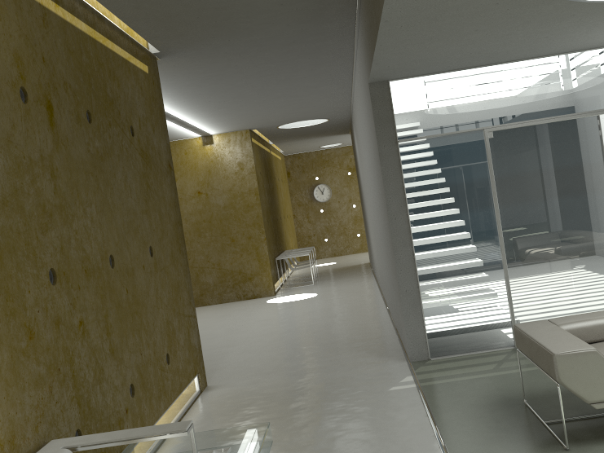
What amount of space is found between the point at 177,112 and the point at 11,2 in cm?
684

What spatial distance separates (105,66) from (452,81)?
3197mm

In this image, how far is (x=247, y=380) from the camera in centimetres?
723

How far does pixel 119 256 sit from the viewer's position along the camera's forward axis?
17.0ft

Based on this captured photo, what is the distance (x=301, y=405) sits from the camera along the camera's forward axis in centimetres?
602

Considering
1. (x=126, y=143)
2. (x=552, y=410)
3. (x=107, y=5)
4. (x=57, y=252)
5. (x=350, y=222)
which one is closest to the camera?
(x=57, y=252)

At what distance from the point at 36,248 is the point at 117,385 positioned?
1.31 meters

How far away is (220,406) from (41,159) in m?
3.13

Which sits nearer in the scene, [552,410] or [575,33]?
[552,410]

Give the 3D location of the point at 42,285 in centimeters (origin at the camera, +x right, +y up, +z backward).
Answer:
(-136, -31, -386)

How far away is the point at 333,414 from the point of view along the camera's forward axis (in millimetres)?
5614

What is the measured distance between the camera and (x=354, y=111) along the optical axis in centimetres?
1209

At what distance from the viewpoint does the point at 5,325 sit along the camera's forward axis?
3.40 meters

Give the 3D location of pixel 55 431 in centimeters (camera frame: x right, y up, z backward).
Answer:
(-126, -105, -376)

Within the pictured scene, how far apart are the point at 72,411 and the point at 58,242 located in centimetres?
94

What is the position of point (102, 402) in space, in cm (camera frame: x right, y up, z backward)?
(-121, -107, -444)

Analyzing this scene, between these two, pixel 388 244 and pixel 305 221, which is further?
pixel 305 221

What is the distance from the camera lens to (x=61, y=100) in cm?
452

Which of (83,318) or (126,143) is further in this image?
(126,143)

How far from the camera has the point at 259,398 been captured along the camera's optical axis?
6479 mm

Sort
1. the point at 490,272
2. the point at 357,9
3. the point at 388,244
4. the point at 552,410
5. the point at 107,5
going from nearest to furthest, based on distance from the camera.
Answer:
1. the point at 552,410
2. the point at 107,5
3. the point at 357,9
4. the point at 490,272
5. the point at 388,244

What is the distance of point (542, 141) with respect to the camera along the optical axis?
22.1 feet

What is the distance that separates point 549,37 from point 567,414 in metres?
3.01
